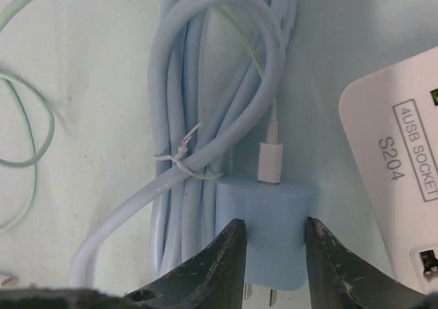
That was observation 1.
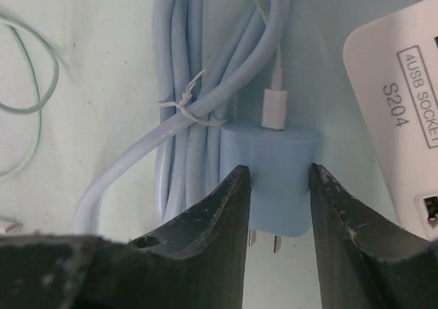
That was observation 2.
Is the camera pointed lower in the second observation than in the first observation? Yes
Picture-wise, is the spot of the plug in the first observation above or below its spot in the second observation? Below
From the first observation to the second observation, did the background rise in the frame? Yes
